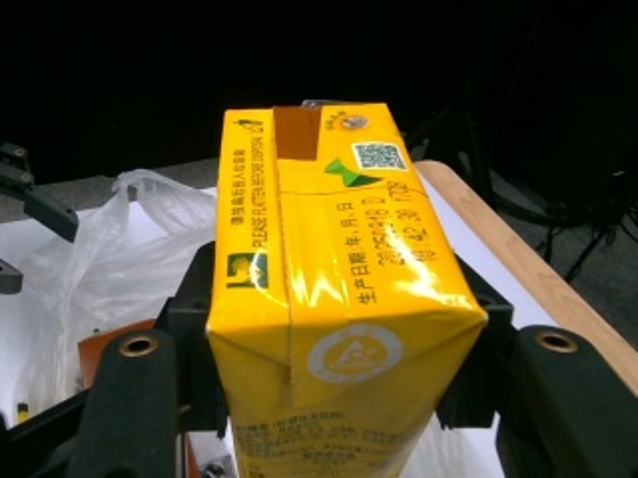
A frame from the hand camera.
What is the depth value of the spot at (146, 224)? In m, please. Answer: 0.395 meters
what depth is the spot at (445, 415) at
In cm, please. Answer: 8.5 centimeters
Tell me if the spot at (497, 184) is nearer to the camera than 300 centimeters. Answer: yes
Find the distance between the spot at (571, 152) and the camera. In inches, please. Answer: 56.5 inches
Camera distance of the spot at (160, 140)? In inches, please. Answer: 42.1 inches
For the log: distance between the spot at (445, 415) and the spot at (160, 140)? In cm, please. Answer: 111.0 centimeters
